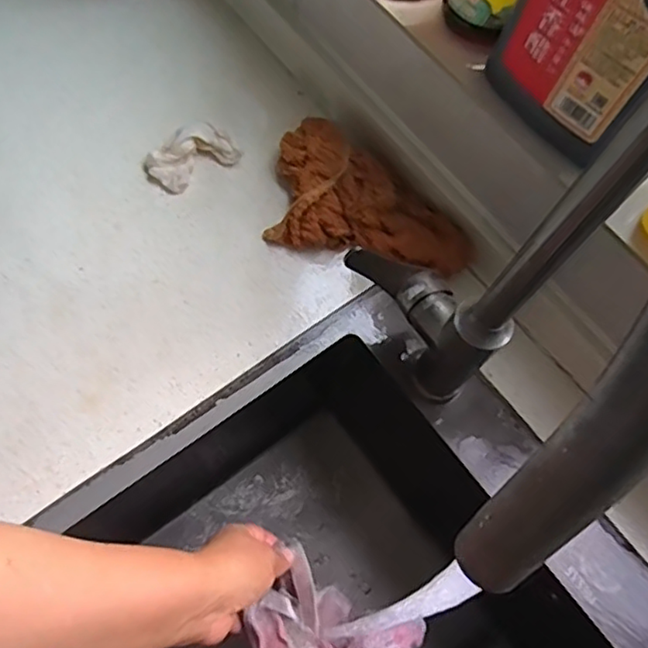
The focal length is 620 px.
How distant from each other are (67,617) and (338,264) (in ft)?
1.198

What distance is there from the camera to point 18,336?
1.729 feet

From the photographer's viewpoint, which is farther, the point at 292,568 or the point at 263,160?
the point at 263,160

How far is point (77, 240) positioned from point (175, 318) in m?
0.124

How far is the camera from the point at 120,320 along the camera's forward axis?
543mm

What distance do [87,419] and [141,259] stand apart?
15.5 cm

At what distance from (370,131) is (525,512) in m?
0.513

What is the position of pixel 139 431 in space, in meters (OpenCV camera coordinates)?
(-0.155, 0.090, 0.506)

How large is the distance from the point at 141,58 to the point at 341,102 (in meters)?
0.228

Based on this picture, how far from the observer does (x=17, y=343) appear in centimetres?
52.4

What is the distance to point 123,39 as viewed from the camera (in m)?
0.655

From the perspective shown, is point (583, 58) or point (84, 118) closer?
point (583, 58)

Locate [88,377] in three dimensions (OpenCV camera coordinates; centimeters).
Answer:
(-20.5, 4.6, 52.1)

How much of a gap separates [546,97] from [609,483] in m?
0.368

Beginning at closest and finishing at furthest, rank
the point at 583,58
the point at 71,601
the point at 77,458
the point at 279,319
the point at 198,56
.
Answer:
the point at 71,601 → the point at 583,58 → the point at 77,458 → the point at 279,319 → the point at 198,56

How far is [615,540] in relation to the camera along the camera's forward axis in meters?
0.528

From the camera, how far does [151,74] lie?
667 mm

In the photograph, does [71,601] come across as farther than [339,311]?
No

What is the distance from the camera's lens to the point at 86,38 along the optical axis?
64.3cm

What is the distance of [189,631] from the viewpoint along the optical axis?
0.405 meters

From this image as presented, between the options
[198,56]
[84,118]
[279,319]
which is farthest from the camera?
[198,56]

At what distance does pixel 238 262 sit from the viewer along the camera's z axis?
57.6 centimetres

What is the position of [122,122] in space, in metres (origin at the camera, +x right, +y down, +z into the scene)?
(-0.212, -0.213, 0.634)
